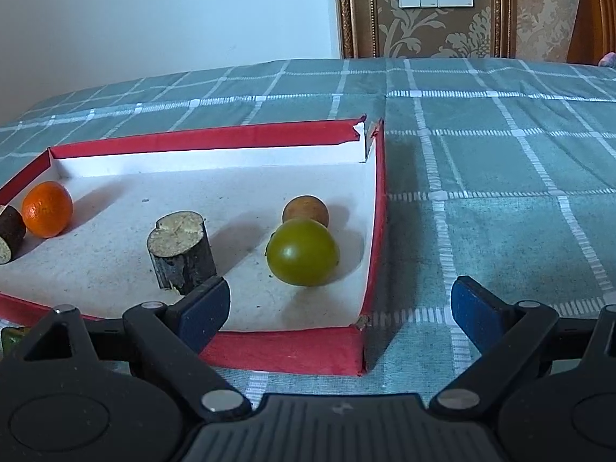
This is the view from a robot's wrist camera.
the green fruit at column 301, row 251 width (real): 3.4 cm
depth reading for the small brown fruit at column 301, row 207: 22.3 cm
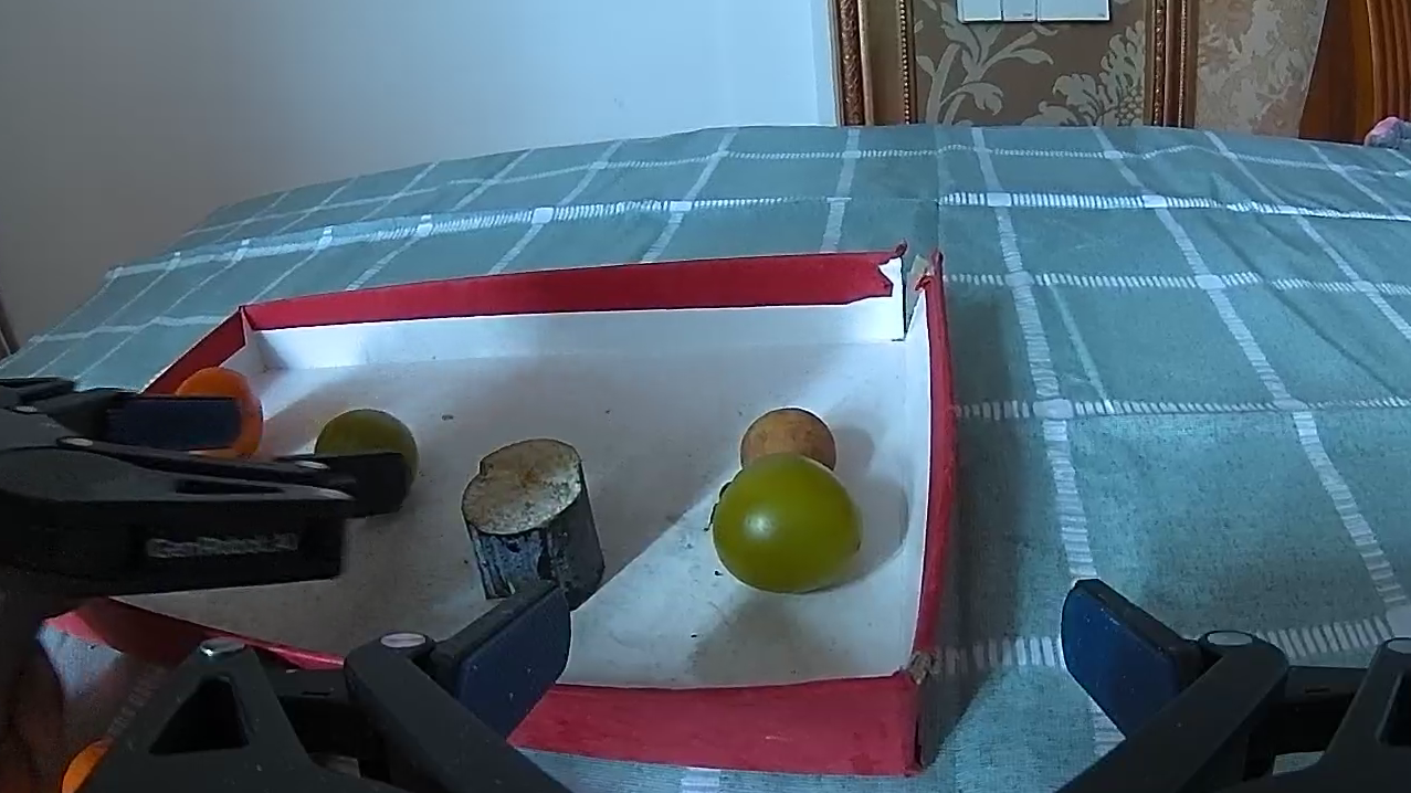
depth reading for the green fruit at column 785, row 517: 19.0 cm
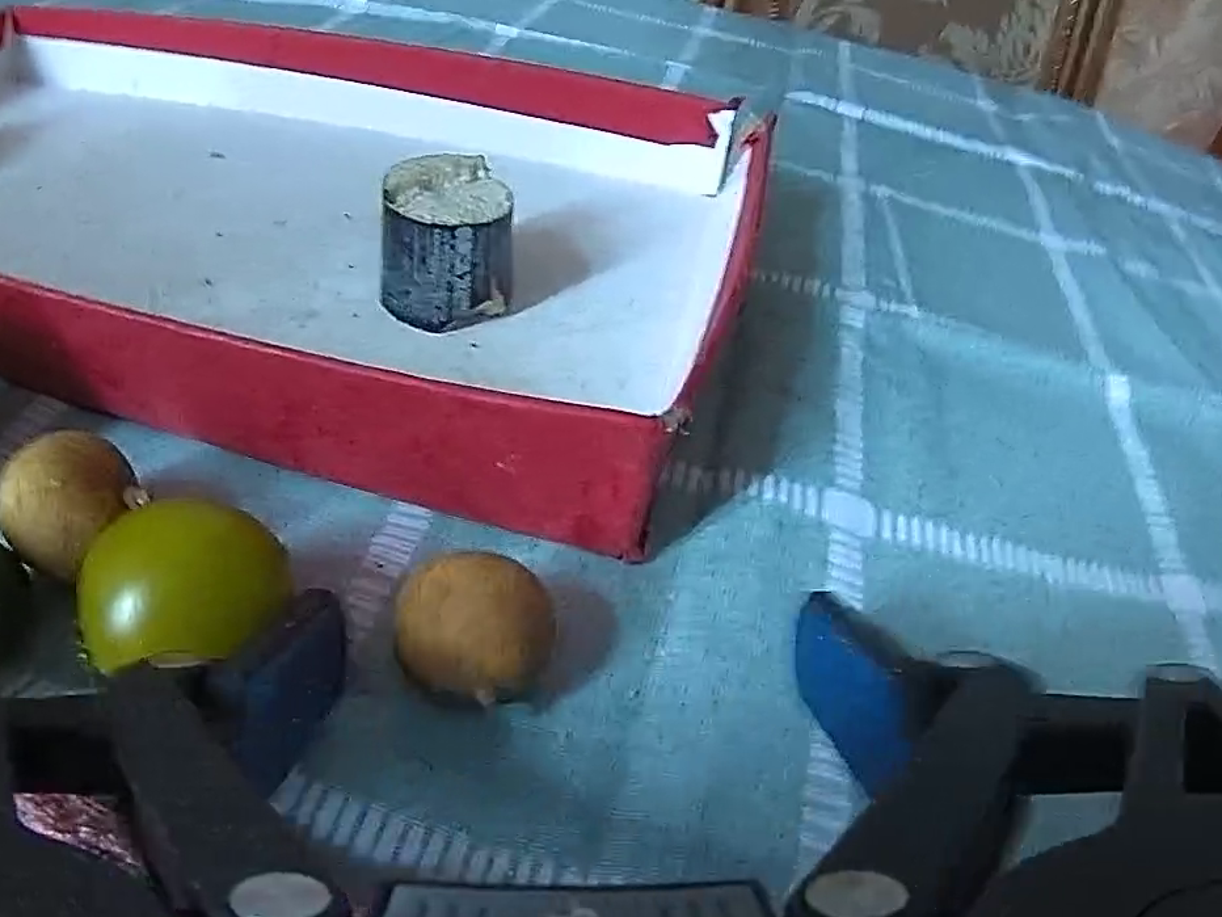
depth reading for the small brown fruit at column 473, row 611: 15.0 cm
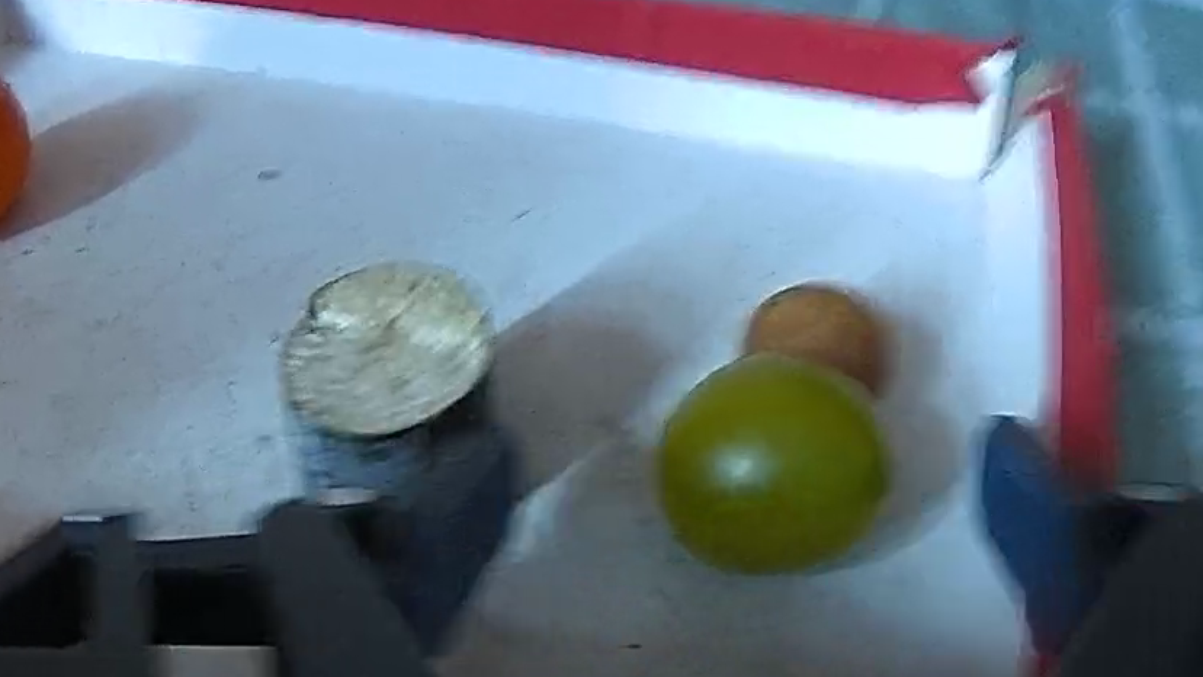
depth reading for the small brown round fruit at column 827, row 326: 18.0 cm
